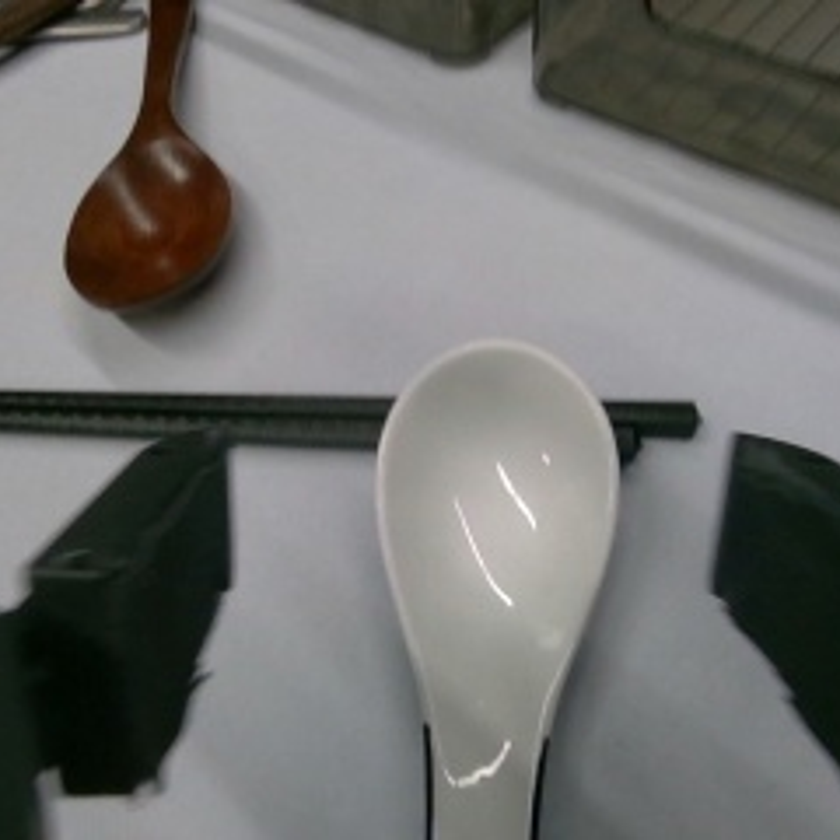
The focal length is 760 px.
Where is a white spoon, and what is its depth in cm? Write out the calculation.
Position in the image: (498, 526)
Endpoints: (390, 589), (596, 589)
Size in the image = 596 − 390 = 206 px
True size ≈ 3.5 cm
Depth = focal length × true size ÷ size in the image = 760 × 3.5 ÷ 206 = 12.9 cm
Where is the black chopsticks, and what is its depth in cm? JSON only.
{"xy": [92, 418], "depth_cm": 16.7}
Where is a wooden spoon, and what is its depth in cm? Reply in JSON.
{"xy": [148, 211], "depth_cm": 18.9}
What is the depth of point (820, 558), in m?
0.075
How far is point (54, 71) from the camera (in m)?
0.249
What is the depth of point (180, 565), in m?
0.077
